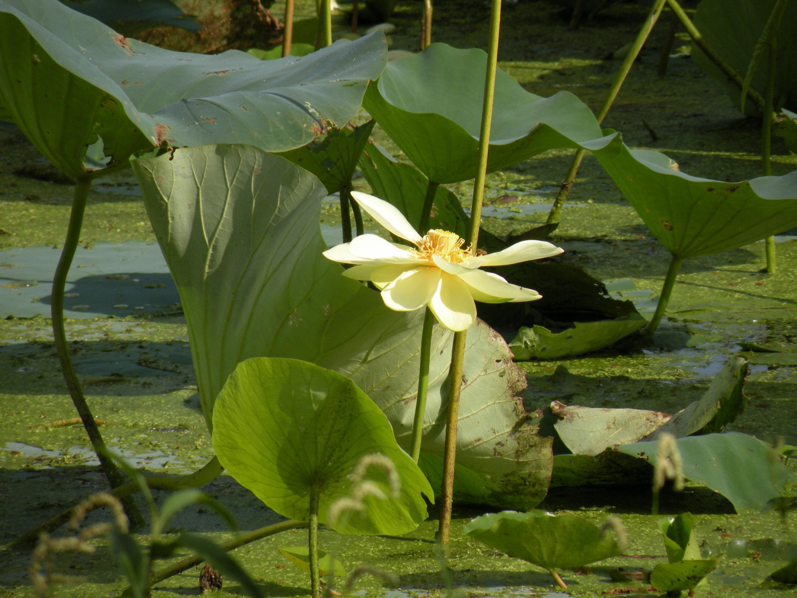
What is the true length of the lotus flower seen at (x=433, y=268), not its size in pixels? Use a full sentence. Based on the photo, the length of the lotus flower seen at (x=433, y=268) is estimated at 190 mm.
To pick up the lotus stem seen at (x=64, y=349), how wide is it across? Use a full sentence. To grasp the lotus stem seen at (x=64, y=349), the gripper must open about 10 mm.
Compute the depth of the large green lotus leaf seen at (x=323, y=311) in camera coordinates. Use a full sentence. From where the picture was taken, the large green lotus leaf seen at (x=323, y=311) is about 1122 mm away.
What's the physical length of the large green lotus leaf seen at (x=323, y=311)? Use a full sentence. The longest side of the large green lotus leaf seen at (x=323, y=311) is approximately 523 mm.
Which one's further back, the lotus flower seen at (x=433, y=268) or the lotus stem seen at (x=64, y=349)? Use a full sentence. Measured from the camera, the farther of the lotus flower seen at (x=433, y=268) and the lotus stem seen at (x=64, y=349) is the lotus stem.
